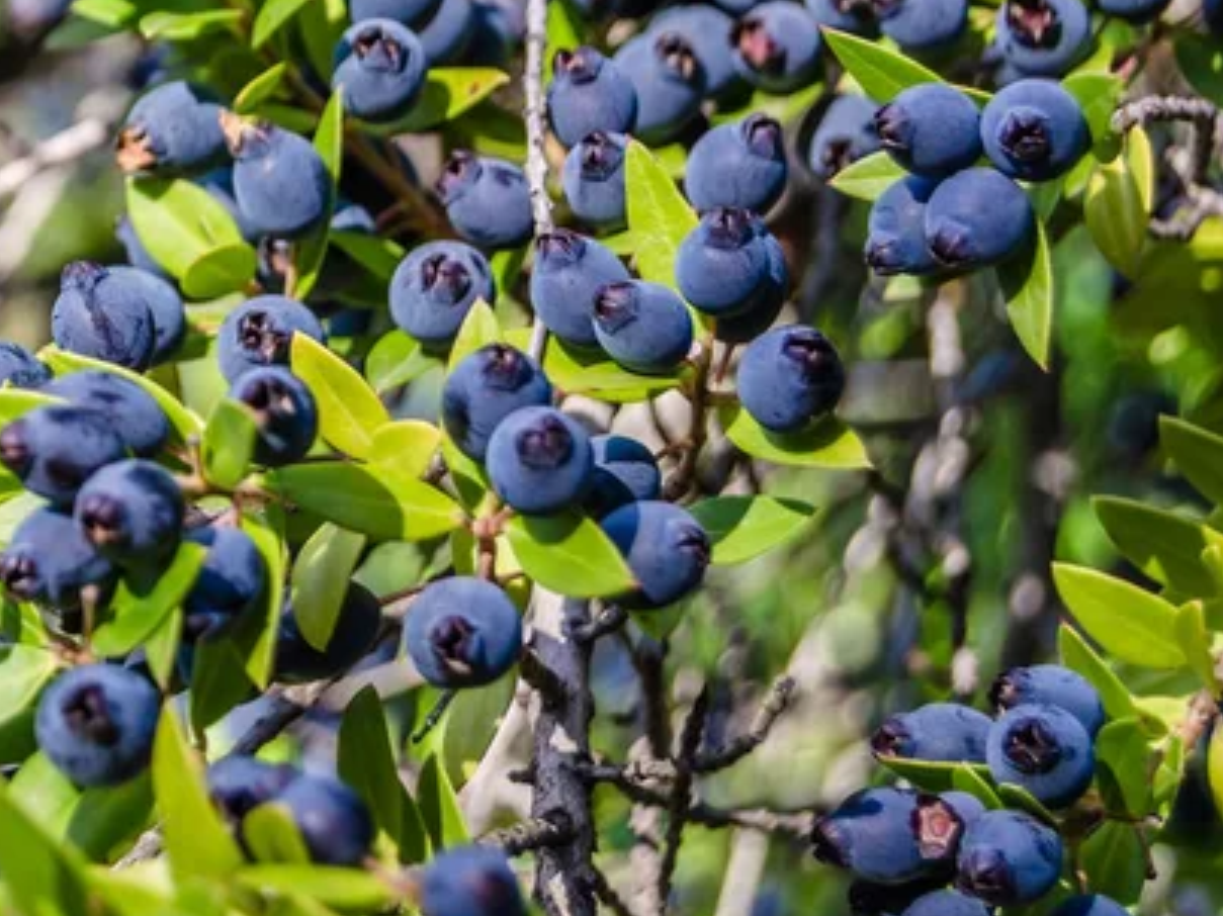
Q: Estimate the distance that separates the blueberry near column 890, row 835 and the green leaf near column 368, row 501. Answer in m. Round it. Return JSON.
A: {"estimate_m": 0.05}
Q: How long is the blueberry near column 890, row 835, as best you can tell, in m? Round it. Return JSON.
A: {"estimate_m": 0.01}
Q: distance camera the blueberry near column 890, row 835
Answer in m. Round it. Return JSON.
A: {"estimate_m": 0.23}
